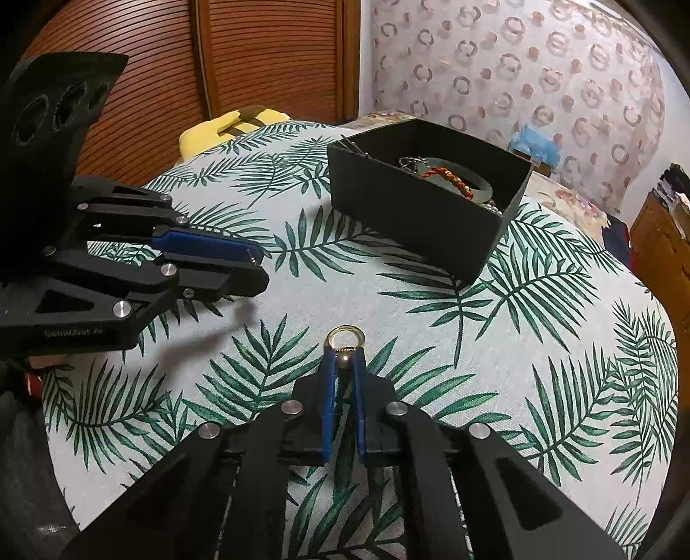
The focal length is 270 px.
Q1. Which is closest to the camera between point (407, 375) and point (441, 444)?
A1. Point (441, 444)

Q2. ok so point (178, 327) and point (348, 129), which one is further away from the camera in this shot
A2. Point (348, 129)

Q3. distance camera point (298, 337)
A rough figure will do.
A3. 14cm

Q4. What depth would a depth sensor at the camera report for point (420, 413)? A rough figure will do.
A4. 8cm

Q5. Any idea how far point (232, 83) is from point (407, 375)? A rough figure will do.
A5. 103cm

